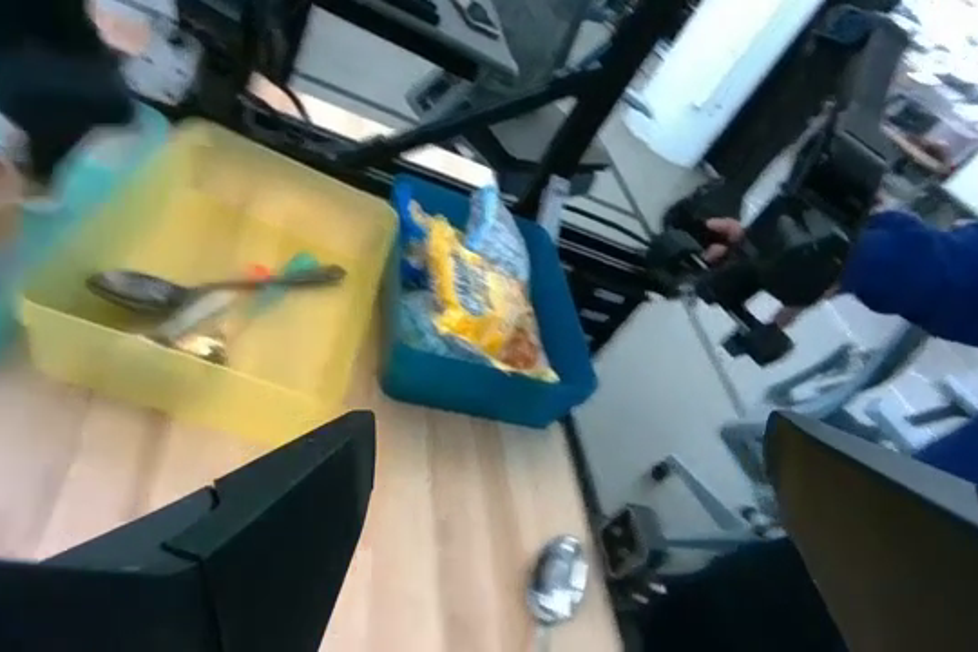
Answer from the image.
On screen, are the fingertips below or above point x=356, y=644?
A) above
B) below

A

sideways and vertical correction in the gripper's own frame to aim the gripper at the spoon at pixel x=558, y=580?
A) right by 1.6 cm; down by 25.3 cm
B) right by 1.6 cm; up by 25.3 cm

A

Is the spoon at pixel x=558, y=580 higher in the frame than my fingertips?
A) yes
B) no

B

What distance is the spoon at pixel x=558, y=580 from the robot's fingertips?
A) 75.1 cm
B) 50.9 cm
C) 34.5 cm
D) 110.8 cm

C

